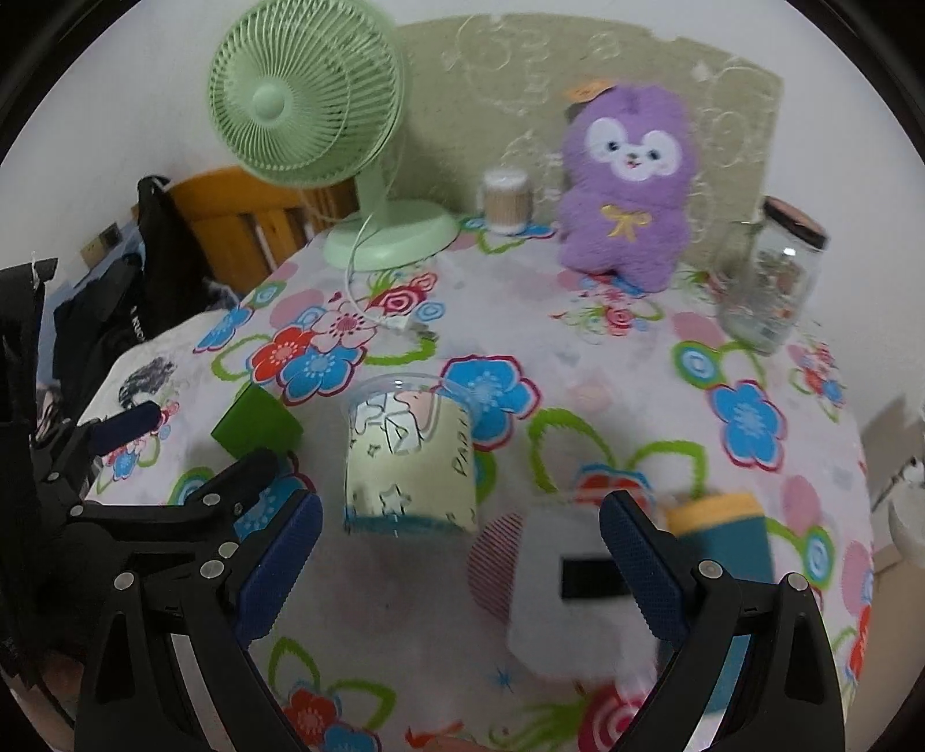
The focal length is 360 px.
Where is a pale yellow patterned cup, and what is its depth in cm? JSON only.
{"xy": [408, 463], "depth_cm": 14.7}
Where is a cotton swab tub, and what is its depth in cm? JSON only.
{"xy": [507, 200], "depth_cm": 37.0}
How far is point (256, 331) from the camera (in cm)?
32.4
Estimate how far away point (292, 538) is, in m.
0.089
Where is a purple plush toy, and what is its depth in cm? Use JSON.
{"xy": [628, 185], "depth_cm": 25.6}
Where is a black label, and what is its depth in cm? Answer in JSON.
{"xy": [578, 585], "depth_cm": 11.3}
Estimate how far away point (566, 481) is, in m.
0.205
